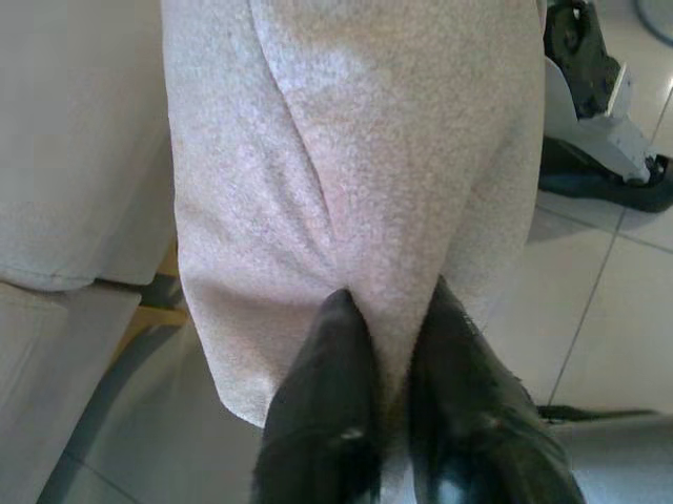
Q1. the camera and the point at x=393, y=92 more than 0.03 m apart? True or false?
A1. True

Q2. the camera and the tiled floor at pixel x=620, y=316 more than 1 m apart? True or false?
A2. False

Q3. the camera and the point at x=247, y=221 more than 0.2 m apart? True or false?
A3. False

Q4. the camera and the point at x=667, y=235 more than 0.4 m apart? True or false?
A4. True

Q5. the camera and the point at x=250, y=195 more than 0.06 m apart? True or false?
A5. True

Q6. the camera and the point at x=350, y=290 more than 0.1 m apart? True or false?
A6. False

